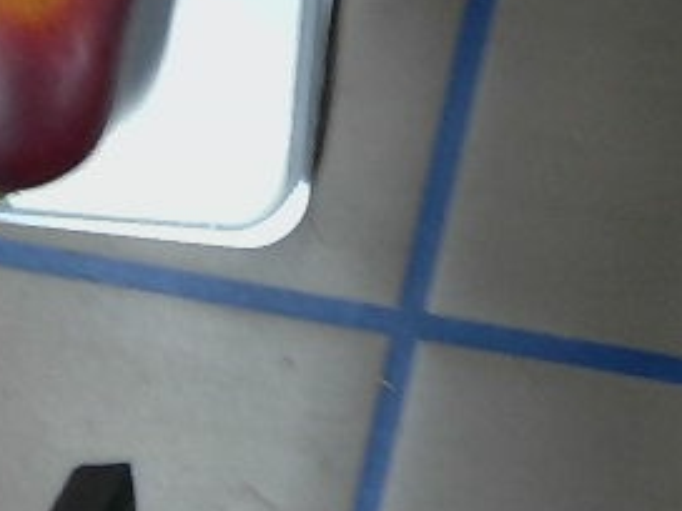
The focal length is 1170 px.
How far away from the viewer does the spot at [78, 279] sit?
about 40.2 centimetres

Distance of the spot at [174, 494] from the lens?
about 43.1 centimetres

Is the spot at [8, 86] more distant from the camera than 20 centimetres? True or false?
true

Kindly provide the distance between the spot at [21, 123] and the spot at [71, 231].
about 10.1 centimetres

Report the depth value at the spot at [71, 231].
about 39.6 centimetres

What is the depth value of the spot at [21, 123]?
about 29.8 centimetres

